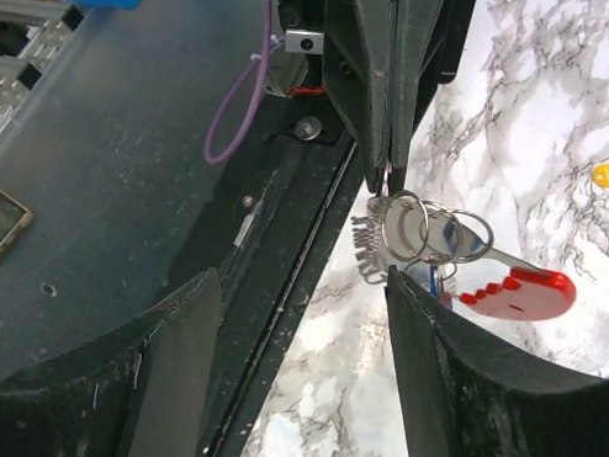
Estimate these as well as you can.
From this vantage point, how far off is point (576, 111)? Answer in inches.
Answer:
17.3 in
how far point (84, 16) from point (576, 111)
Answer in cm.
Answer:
70.8 cm
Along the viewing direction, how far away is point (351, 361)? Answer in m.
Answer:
0.405 m
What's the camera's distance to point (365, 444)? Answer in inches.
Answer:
14.8 in
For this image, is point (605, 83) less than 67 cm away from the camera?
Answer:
yes
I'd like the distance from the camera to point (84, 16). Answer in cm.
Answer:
75.2 cm
